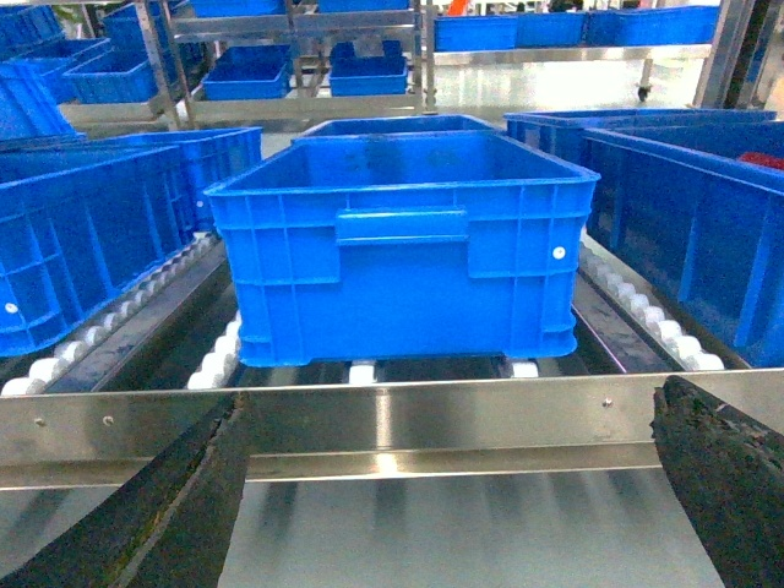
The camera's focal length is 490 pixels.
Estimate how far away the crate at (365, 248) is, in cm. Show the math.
Physical span ~ 29.4 cm
Opposite edges: (228, 253), (579, 241)
Apparent span = sqrt((579 - 228)**2 + (253 - 241)**2) = 351 px
Depth = focal length * physical span / apparent span = 490 * 29.4 / 351 = 41.0 cm
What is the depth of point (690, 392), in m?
0.096
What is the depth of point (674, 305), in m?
0.591
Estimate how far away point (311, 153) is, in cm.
77.4
